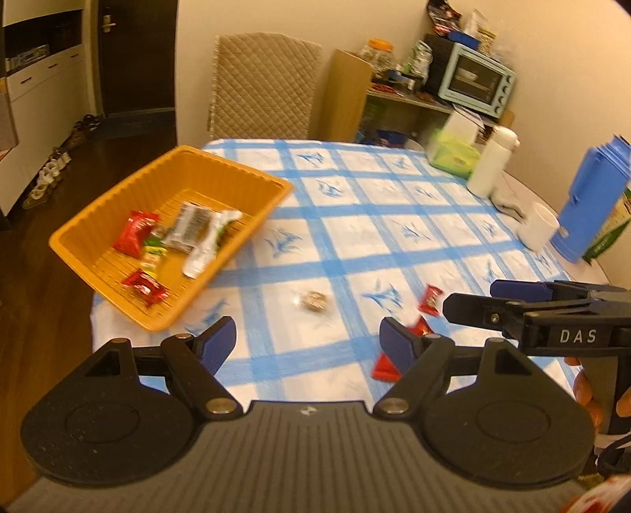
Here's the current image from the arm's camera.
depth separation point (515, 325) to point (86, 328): 82.9 centimetres.
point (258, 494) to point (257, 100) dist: 125.5 centimetres.
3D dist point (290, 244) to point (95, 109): 307.5 centimetres.
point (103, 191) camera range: 155.4 centimetres.
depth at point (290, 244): 41.3 centimetres.
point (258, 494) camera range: 3.5 centimetres.
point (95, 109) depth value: 213.2 centimetres.
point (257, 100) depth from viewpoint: 108.9 centimetres.
